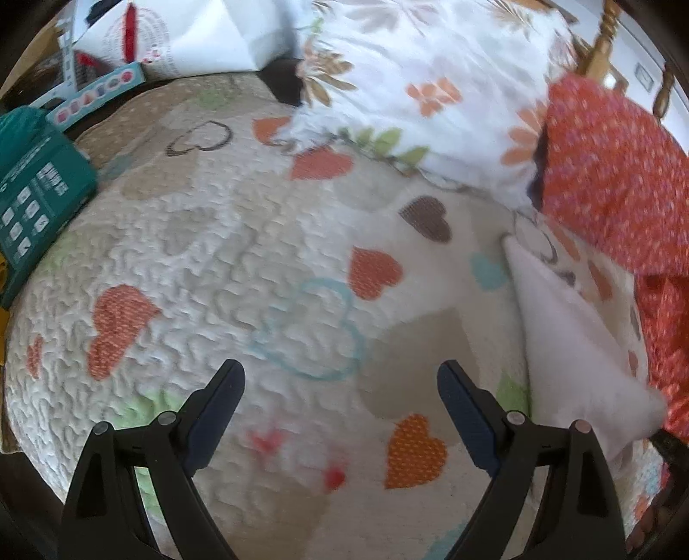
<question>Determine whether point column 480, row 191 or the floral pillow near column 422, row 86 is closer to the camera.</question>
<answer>That would be the floral pillow near column 422, row 86.</answer>
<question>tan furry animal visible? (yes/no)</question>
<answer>no</answer>
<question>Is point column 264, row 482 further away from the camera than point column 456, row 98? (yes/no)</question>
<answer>no</answer>
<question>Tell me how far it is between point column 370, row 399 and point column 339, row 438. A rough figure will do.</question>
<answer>About 38 mm.</answer>
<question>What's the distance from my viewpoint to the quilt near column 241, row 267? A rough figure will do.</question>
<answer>Its depth is about 230 mm.</answer>
